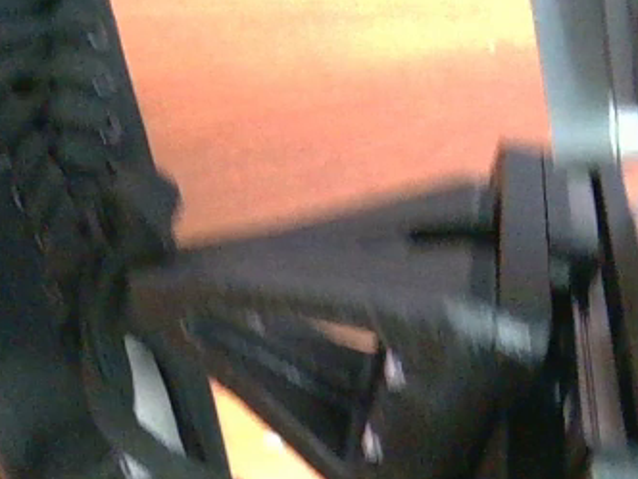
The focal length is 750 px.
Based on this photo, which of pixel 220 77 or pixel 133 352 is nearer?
pixel 133 352

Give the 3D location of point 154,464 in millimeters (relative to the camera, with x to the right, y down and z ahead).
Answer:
(-43, 59, 189)

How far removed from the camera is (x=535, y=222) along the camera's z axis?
154 millimetres

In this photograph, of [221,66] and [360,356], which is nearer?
[360,356]

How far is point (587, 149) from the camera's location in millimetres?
121

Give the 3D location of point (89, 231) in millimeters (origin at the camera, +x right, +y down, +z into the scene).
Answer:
(-61, -2, 197)

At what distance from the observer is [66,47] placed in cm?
22.5

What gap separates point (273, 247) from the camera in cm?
16.2

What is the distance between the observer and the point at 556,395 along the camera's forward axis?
5.20 inches

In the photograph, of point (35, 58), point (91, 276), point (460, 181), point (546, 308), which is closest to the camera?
point (546, 308)

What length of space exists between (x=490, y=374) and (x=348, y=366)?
0.05 metres

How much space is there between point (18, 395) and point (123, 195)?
2.72 inches

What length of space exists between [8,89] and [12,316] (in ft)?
0.22

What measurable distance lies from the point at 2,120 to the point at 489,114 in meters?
0.26

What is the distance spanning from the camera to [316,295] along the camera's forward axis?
0.14 meters

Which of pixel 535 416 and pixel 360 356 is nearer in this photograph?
pixel 535 416

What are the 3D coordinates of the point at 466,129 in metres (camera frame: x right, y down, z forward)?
(0.071, -0.053, 0.392)

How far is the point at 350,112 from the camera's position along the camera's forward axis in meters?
0.35

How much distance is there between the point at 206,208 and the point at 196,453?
0.374 ft

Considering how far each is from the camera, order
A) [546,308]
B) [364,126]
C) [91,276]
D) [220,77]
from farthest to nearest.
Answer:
[364,126] > [220,77] > [91,276] > [546,308]

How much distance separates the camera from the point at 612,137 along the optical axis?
117 mm

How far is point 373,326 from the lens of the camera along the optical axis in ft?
0.45

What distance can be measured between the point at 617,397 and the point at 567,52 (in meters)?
0.05
